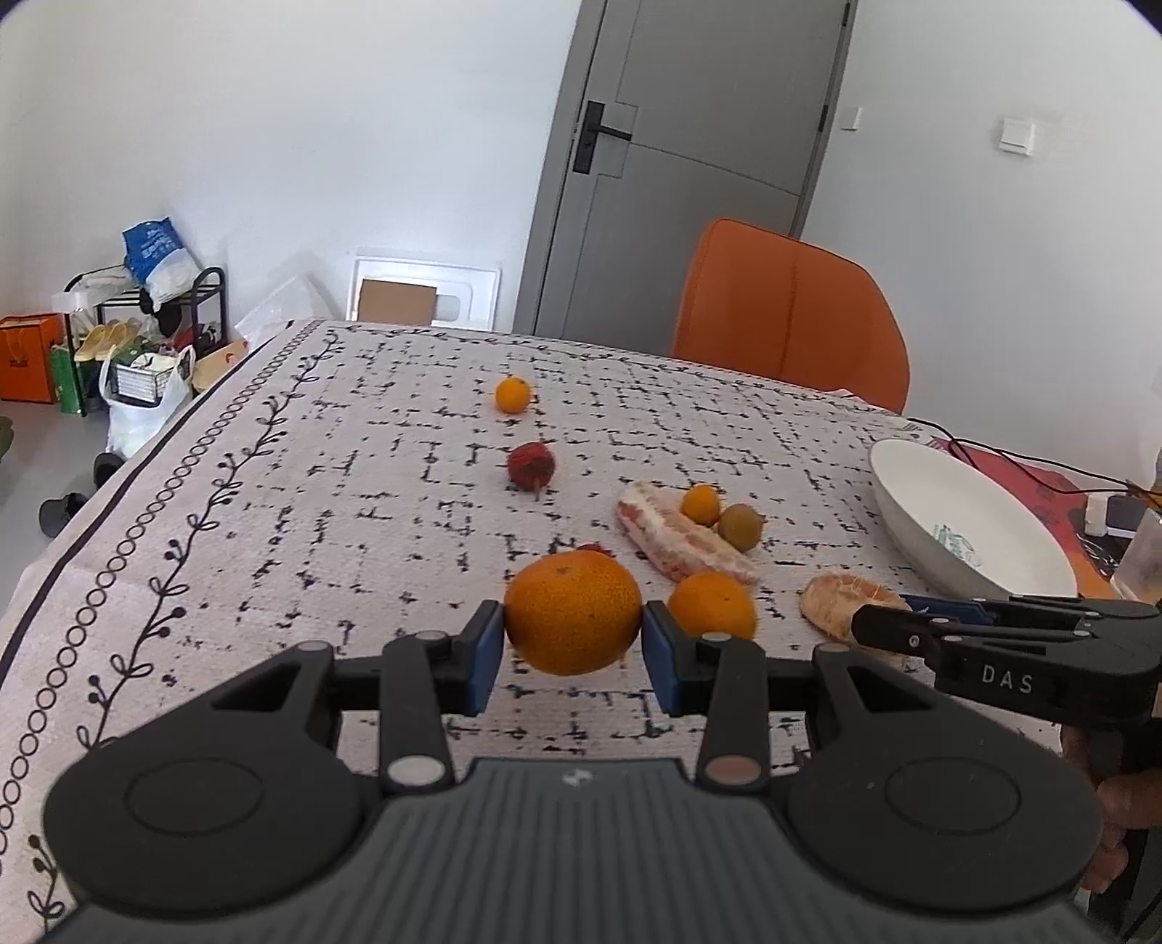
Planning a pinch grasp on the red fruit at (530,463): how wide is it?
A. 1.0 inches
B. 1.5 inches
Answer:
A
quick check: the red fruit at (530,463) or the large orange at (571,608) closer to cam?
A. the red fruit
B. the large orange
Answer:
B
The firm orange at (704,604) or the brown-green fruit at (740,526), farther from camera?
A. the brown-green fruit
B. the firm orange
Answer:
A
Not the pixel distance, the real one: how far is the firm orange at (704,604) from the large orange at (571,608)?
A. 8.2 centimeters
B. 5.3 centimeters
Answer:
A
